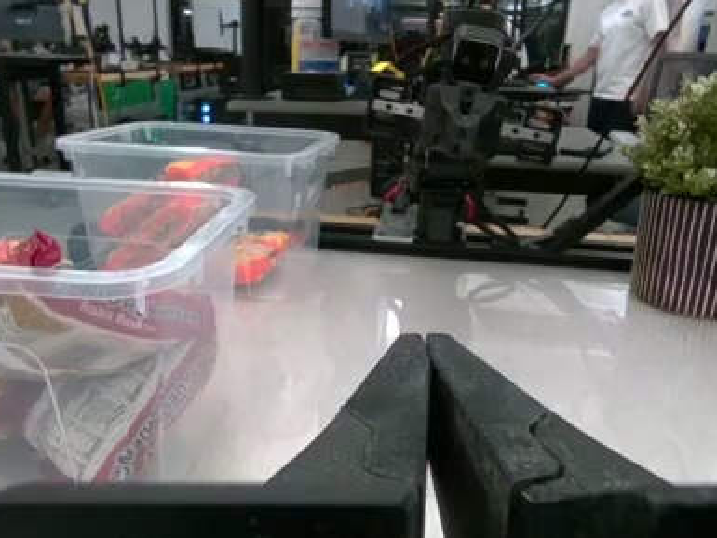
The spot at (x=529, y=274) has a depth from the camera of 27.3 inches.
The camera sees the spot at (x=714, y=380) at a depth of 18.7 inches.
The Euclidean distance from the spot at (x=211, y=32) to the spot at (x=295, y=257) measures 206.4 inches.
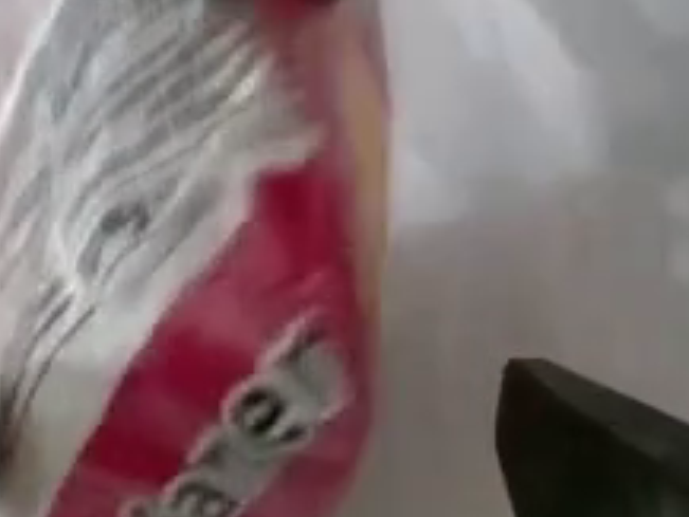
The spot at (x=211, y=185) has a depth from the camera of 3.3 inches.
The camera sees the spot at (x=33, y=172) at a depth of 4.0 inches.
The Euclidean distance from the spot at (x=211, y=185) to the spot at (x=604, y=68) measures 4.2 inches.
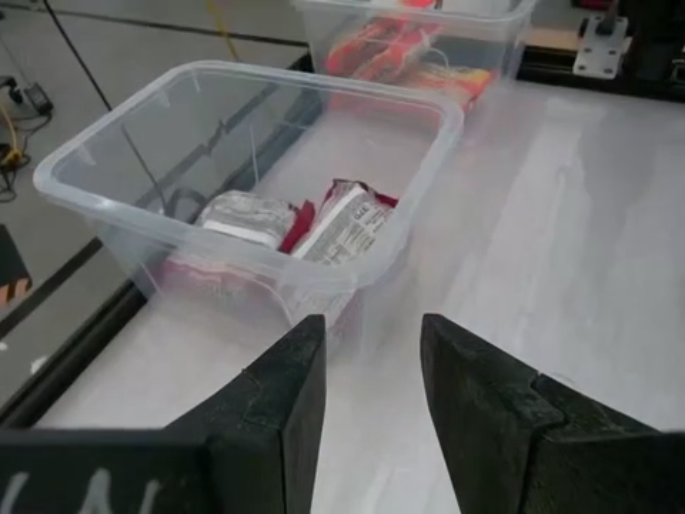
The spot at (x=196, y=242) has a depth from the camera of 9.6 inches.
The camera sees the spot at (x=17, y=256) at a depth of 66.6 inches.
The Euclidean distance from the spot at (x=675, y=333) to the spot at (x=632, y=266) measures 2.7 inches.
